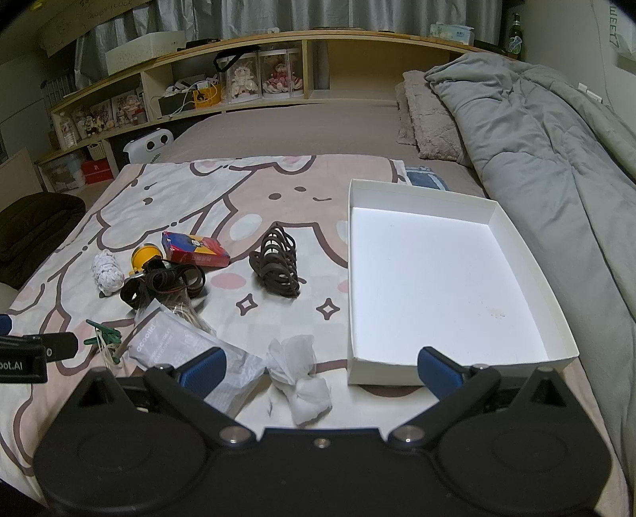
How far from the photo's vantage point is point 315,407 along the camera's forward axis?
0.172 metres

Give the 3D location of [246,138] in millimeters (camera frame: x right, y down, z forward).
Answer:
(-182, -317, 539)

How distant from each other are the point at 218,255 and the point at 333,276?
0.146m

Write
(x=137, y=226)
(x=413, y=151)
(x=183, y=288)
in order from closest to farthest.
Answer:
(x=183, y=288) < (x=137, y=226) < (x=413, y=151)

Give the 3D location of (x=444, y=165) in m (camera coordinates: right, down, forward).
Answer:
(0.244, -0.193, 0.404)

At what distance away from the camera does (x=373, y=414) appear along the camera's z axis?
0.177 metres

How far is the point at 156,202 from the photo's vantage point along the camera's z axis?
1.259 ft

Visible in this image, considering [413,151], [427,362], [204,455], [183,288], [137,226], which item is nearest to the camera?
[204,455]

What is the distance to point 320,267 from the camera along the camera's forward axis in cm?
28.8

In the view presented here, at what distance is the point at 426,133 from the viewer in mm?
413

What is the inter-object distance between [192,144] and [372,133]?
1.548ft

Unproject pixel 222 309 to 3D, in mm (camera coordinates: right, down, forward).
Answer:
(-105, 49, 250)

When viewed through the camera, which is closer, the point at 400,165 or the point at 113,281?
the point at 113,281

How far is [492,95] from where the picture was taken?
0.995 feet

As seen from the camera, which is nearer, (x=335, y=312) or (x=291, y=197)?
(x=335, y=312)

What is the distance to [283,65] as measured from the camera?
0.637 meters

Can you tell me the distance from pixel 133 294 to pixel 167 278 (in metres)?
0.068

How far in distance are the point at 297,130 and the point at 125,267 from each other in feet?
1.617

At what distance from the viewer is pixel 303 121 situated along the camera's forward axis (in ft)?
1.901

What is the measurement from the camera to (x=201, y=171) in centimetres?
44.2

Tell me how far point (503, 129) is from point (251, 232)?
465mm

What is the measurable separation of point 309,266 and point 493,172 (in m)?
0.326
